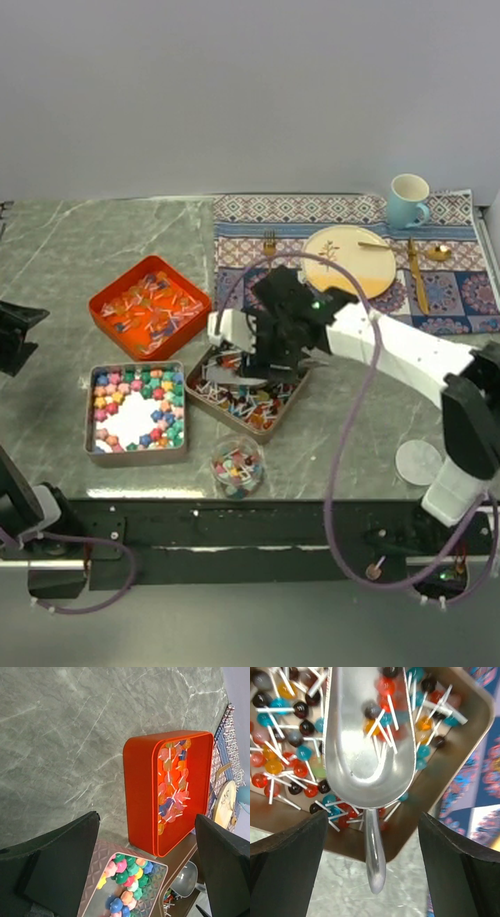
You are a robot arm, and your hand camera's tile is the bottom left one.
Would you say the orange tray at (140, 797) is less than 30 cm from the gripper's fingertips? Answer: yes
